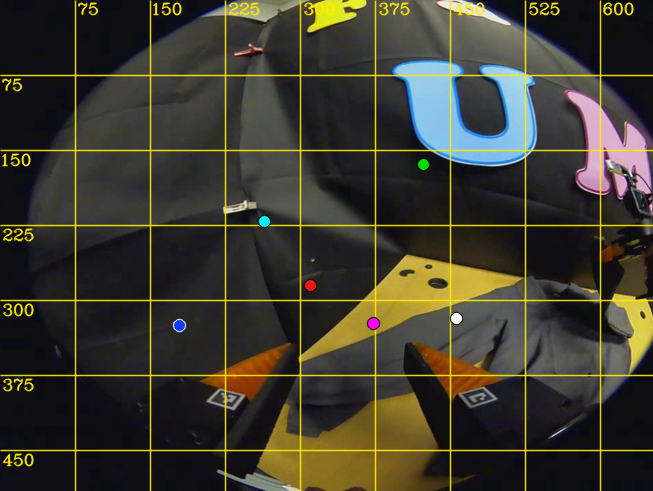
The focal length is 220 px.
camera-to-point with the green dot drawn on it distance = 44.1 centimeters
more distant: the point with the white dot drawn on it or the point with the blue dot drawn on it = the point with the blue dot drawn on it
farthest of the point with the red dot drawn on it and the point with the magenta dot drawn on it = the point with the red dot drawn on it
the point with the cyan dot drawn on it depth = 63.1 centimeters
